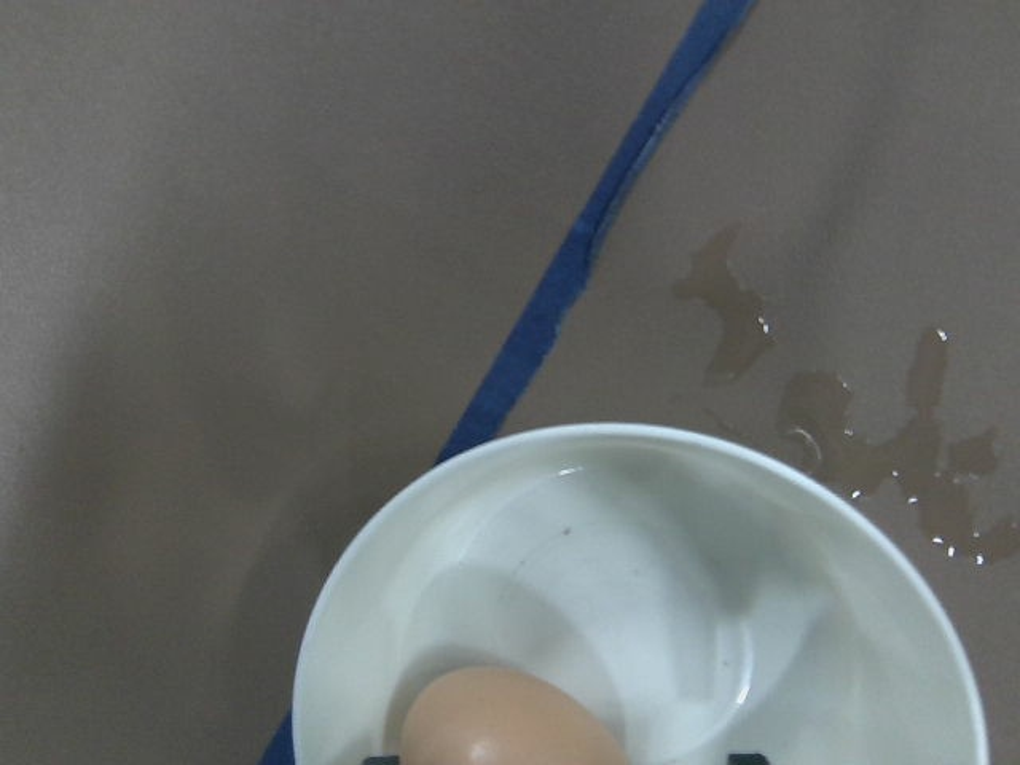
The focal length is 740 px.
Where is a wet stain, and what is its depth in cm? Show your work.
Location: (710, 282)
Edge pixels: (703, 247), (742, 373)
Span in the image = sqrt((742 - 703)**2 + (373 - 247)**2) = 132 px
Real span ~ 2.9 cm
Distance from the camera = focal length * real span / span in the image = 740 * 2.9 / 132 = 16.3 cm
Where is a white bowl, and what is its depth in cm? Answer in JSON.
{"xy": [663, 572], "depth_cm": 17.1}
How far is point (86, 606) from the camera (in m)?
0.200
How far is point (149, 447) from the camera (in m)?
0.192
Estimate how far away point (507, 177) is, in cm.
16.9
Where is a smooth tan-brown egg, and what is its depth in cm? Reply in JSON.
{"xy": [480, 716], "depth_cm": 15.6}
